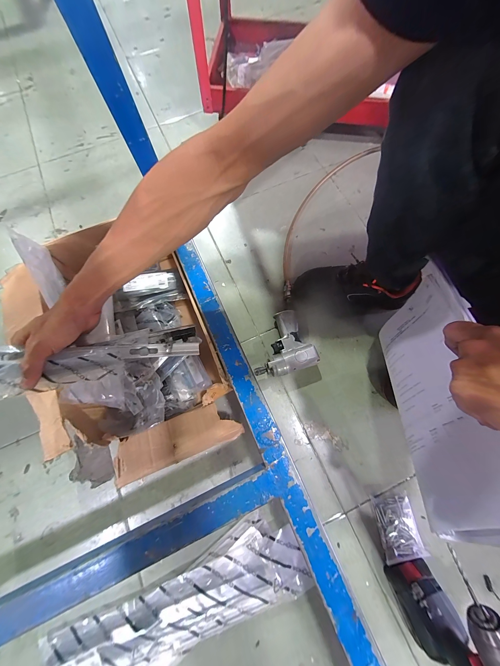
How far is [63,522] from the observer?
17.95 inches

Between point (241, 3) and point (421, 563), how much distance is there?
182.4cm

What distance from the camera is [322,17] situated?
0.16 meters

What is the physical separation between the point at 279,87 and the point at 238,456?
55.0 cm

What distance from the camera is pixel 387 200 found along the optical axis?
27.7 centimetres

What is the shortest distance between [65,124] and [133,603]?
4.200ft

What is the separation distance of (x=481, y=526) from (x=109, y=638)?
0.58 m

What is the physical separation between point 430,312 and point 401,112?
257mm

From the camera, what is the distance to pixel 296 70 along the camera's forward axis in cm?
17.2

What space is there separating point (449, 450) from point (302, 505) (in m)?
0.19

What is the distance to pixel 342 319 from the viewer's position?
577 millimetres

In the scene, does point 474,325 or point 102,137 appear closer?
point 474,325

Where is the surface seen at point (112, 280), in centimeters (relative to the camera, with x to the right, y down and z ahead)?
(-17.5, -6.7, 29.5)

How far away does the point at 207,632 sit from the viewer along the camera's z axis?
1.250 feet

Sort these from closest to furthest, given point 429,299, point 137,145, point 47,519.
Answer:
point 429,299 → point 137,145 → point 47,519

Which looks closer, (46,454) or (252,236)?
(46,454)

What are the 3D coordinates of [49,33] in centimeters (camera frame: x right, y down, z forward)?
(-76.0, -113.3, 87.8)

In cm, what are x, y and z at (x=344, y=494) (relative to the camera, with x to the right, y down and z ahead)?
(18.7, 32.1, 46.0)

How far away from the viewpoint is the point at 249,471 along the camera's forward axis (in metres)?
0.34

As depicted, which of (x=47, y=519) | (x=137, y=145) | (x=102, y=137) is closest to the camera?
(x=137, y=145)

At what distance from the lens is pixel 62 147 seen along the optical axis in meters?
0.73

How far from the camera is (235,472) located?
0.48 meters

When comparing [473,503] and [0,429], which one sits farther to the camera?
[0,429]
